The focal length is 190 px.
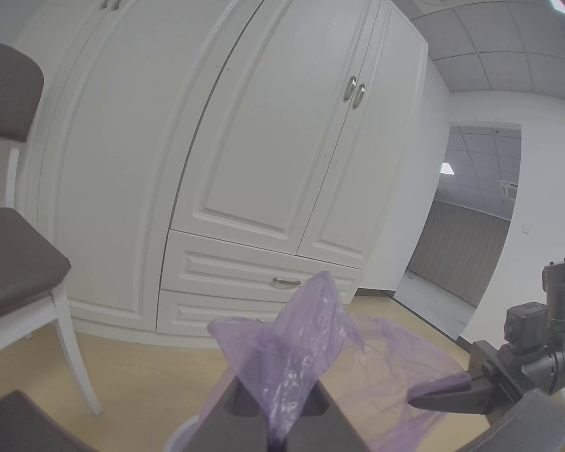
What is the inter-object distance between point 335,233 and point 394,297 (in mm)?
2114

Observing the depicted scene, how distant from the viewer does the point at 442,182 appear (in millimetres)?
4342

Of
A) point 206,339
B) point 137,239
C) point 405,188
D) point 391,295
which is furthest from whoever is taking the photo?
point 391,295

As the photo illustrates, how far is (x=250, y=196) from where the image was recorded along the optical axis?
516 mm

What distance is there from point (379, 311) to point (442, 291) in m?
5.338

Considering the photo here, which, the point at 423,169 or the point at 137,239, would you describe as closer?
the point at 137,239

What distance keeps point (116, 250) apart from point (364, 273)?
0.931 meters

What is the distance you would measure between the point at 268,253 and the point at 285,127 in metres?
0.372

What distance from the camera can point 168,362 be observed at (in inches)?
18.17

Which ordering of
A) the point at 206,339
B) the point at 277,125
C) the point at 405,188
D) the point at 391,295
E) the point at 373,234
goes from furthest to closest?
the point at 391,295
the point at 405,188
the point at 373,234
the point at 206,339
the point at 277,125

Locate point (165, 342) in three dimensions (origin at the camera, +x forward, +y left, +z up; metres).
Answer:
(0.510, 0.409, -0.397)

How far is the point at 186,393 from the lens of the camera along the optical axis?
0.383m

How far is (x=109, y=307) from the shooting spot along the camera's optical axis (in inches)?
15.96

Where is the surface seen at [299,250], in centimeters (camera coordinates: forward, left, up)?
(63.0, -5.6, -8.1)

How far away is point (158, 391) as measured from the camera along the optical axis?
0.348 meters

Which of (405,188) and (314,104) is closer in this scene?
(314,104)

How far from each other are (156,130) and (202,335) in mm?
641

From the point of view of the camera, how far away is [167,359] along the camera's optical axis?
1.551ft

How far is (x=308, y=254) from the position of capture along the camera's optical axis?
65.0 centimetres

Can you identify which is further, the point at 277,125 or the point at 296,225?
the point at 296,225

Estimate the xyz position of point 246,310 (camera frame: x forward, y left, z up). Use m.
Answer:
(0.608, 0.124, -0.293)

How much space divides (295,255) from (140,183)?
501 millimetres

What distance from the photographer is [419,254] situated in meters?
5.582
